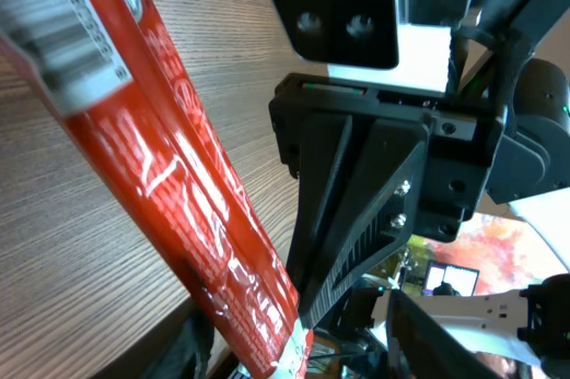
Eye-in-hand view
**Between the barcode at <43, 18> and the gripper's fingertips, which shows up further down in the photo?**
In the photo, the gripper's fingertips appear further down.

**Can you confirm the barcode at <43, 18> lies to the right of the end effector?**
No.

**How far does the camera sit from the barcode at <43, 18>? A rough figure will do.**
From the lens, the barcode at <43, 18> is about 2 in away.

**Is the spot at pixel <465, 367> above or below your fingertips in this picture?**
In the picture, the spot at pixel <465, 367> is below the fingertips.

